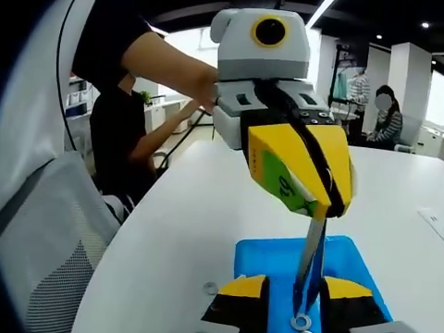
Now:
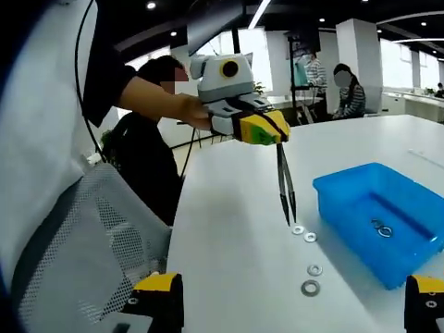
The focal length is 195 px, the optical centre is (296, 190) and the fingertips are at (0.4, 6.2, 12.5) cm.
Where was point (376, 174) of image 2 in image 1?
[341, 254]
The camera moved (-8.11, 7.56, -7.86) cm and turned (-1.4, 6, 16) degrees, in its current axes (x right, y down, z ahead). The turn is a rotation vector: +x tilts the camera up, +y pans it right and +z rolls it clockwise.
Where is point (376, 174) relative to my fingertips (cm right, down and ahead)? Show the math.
Match in image 1: (341, 254)
Lens distortion: small
Without the rotation = (341, 254) rotated by (1.4, -6, -16) degrees = (335, 236)
Disparity in y = 236 - 174 = 62 px
Pixels from centre = 236 - 190 = 46 px
Depth = (focal length · move down - pixels from centre · move ahead) / disparity = (195 · 7.56 - 46 · (-7.86)) / 62 = (1474.2 - (-361.56)) / 62 = 1835.76 / 62 = 29.6 cm
Right of the camera ≈ 12.9 cm
Down from the camera ≈ -2.5 cm
Offset = (right, down, depth) - fingertips = (12.9, -2.5, 29.6) - (0.4, 6.2, 12.5) = (12.5, -8.7, 17.1) cm
Between the fingers? no
